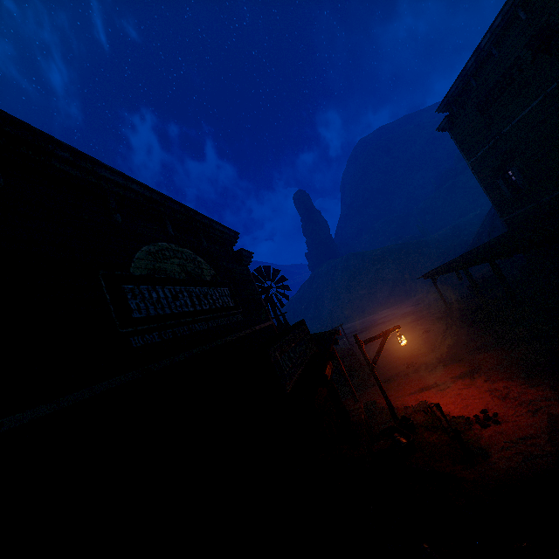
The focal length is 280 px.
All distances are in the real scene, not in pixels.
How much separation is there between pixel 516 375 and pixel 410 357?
6.74m

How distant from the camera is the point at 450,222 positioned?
6831 cm

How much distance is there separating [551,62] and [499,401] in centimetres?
1335

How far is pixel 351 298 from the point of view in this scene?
54.8 meters

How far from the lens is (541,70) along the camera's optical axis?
1159cm

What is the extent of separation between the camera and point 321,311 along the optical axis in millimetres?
65500

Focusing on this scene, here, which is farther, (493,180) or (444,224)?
(444,224)

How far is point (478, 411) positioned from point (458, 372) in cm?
342

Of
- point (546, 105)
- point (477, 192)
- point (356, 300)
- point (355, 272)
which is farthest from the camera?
point (477, 192)

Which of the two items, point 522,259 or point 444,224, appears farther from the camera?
point 444,224

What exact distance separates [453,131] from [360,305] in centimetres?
3812

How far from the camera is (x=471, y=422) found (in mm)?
8008

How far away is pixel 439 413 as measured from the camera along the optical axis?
7.56m

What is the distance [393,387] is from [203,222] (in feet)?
36.6

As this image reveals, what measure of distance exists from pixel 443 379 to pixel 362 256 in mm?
50965

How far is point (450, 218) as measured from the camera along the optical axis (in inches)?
2721

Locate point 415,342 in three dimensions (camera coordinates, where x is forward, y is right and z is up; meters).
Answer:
(18.66, 9.07, -4.23)

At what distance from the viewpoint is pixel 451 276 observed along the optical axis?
3347cm

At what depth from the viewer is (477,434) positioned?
24.6 feet

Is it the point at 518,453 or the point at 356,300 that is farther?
the point at 356,300

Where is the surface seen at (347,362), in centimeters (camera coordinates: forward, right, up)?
(1727, 418, -515)

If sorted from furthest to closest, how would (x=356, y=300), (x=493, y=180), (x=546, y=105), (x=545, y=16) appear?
(x=356, y=300) > (x=493, y=180) > (x=546, y=105) > (x=545, y=16)

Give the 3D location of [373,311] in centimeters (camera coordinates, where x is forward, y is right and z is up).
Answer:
(4825, 1621, -550)
